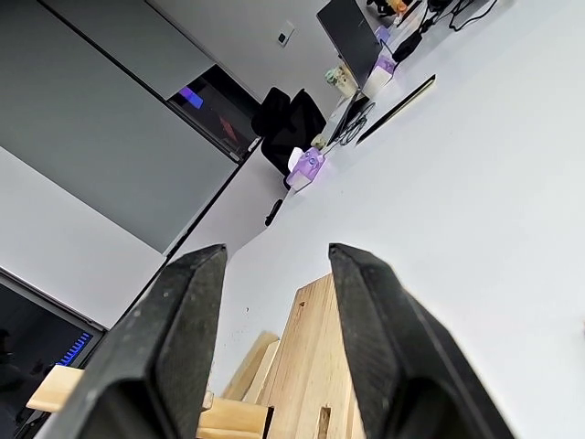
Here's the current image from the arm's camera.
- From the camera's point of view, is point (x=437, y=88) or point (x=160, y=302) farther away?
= point (x=437, y=88)
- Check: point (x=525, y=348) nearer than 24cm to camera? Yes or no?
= yes
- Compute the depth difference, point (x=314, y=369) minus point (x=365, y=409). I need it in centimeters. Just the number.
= 18.8
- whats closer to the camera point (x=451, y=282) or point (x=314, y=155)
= point (x=451, y=282)
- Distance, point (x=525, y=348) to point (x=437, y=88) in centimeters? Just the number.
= 52.3
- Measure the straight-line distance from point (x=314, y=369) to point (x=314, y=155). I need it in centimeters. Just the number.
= 74.0
